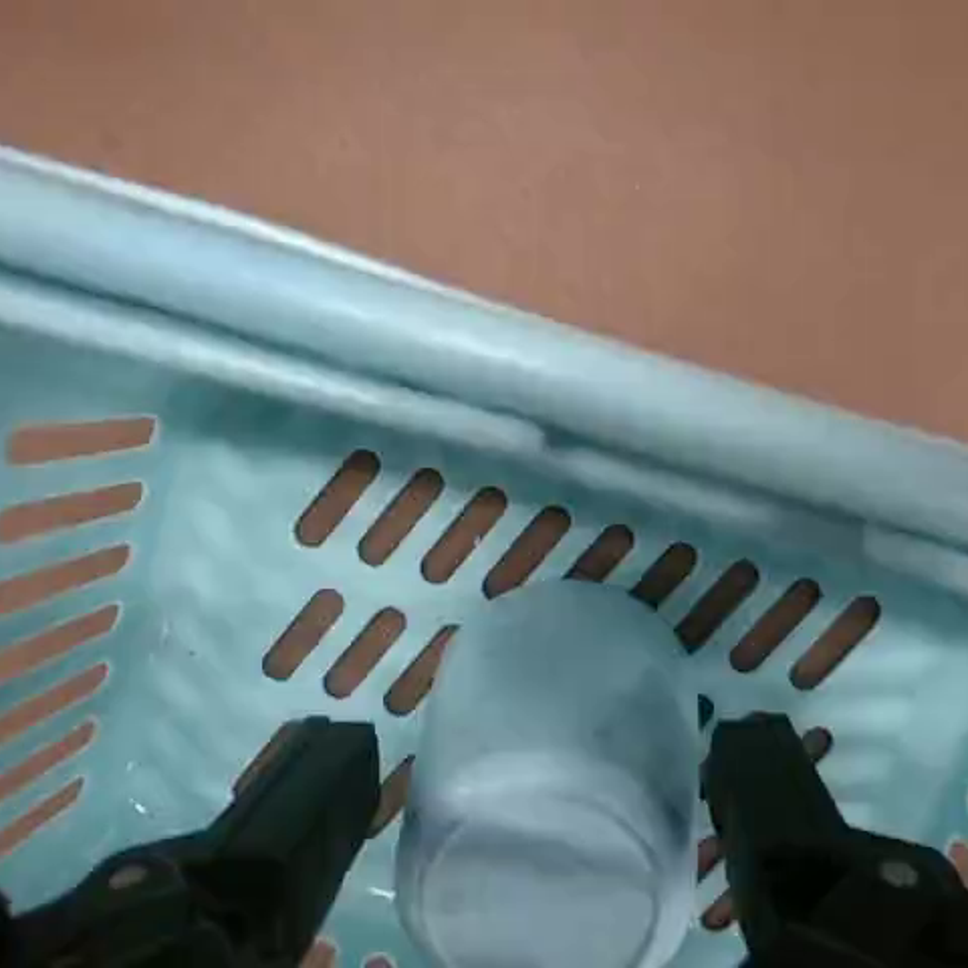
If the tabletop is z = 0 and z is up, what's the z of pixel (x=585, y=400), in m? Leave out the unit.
0.155
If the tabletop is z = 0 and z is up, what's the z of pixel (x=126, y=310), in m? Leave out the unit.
0.153
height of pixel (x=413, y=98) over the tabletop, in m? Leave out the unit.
0.000
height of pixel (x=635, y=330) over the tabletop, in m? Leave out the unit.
0.000
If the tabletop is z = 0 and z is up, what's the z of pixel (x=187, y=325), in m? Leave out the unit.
0.153
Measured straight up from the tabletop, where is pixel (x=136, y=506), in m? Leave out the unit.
0.019
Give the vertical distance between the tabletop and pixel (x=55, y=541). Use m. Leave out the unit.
0.047
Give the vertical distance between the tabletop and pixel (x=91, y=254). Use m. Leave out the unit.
0.155
